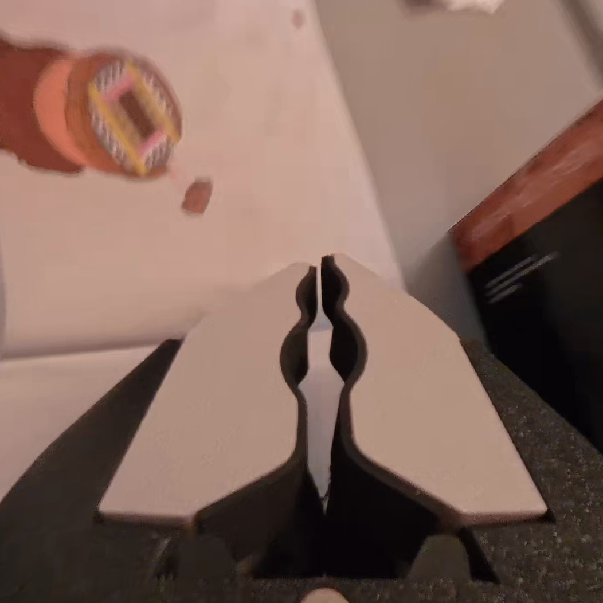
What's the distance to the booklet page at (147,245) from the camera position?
About 157 millimetres from the camera.
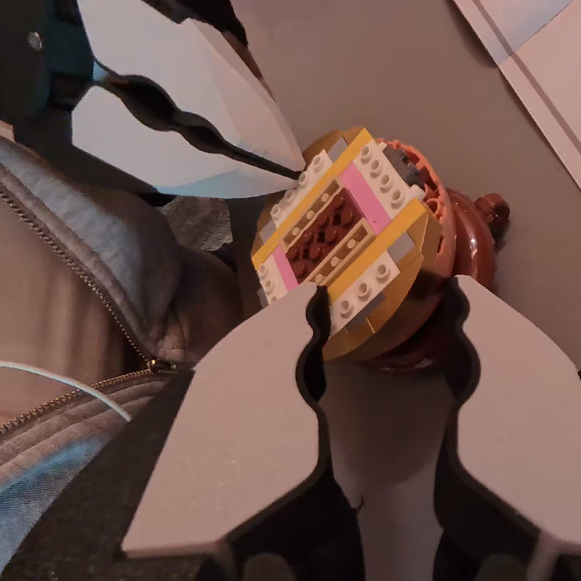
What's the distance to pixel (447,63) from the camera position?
About 216 millimetres from the camera.
